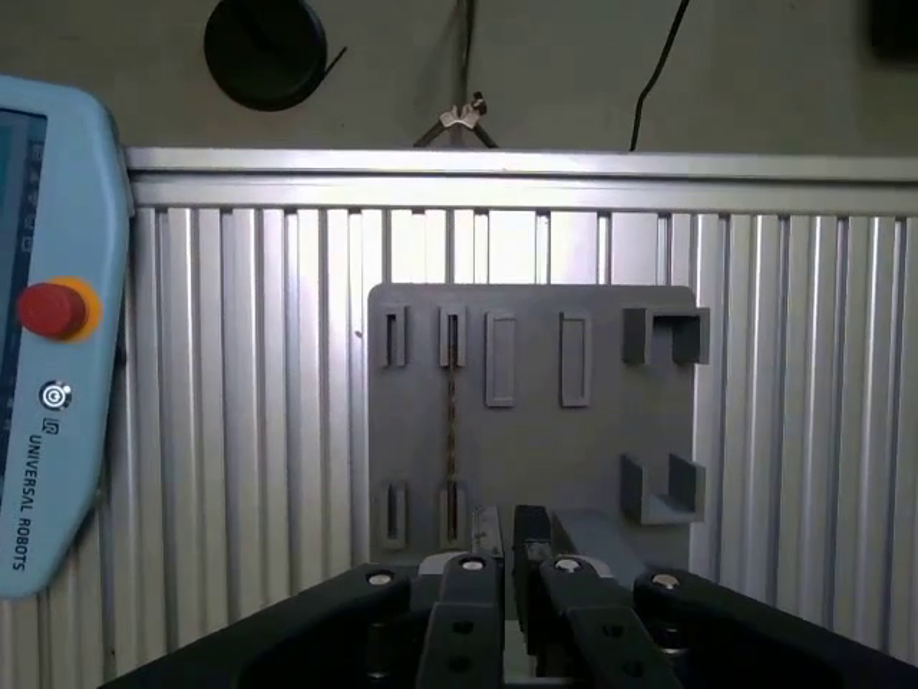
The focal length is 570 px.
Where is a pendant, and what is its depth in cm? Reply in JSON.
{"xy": [43, 361], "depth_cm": 31.8}
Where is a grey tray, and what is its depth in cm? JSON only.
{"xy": [531, 460], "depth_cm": 36.0}
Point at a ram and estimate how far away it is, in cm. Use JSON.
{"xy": [452, 416], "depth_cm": 35.4}
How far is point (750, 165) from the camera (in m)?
0.363
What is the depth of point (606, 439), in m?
0.362
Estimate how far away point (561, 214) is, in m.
0.360
